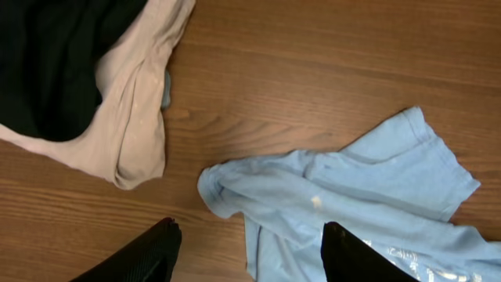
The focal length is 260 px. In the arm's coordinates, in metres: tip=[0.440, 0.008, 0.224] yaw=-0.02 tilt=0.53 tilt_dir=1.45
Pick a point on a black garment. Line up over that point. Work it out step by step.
Black garment: at (58, 32)
Going straight down, the gripper lands at: (240, 183)
Offset right in the picture ≈ -0.156 m
Offset up in the picture ≈ 0.133 m
Picture right, in the arm's axes = (cos(yaw), sin(yaw)) = (cos(-0.02), sin(-0.02)) = (1.000, -0.020)
Picture up, in the arm's axes = (-sin(yaw), cos(yaw)) = (0.020, 1.000)
Move = offset right × picture right + offset up × picture up = -0.156 × (1.000, -0.020) + 0.133 × (0.020, 1.000) = (-0.153, 0.136) m
New position = tip + move = (0.440, 0.008) + (-0.153, 0.136) = (0.287, 0.144) m
Distance to move = √((-0.153)² + 0.136²) = 0.205 m
Already lined up (within 0.02 m)? 0.205 ≥ 0.02, so no
